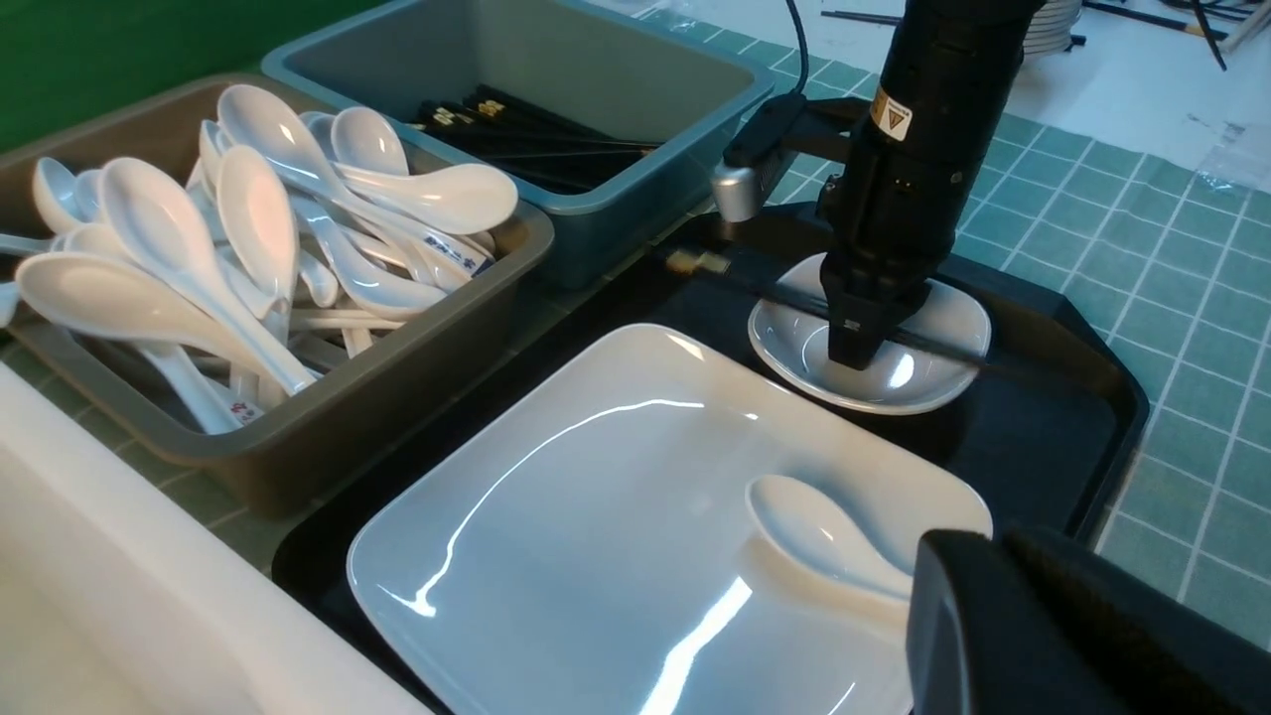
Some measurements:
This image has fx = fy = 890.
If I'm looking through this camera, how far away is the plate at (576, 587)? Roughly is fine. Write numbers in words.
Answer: forty-one centimetres
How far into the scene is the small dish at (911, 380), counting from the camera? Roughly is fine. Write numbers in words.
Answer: fifty centimetres
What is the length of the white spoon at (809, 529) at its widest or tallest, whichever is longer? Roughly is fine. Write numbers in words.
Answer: nine centimetres
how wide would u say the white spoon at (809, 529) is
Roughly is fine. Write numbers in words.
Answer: three centimetres
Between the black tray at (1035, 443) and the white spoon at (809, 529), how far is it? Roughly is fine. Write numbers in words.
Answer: fifteen centimetres
